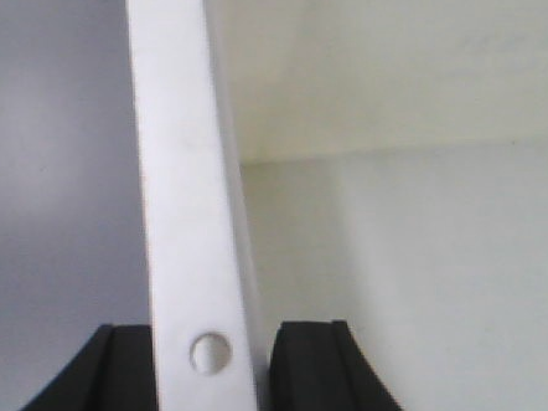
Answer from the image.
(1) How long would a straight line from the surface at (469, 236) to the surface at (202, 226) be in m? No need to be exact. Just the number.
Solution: 0.26
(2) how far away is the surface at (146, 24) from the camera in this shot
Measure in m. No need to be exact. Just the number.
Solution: 0.11
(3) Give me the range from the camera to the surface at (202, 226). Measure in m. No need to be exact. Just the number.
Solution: 0.10
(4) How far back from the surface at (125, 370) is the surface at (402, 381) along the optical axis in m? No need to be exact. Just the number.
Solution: 0.21
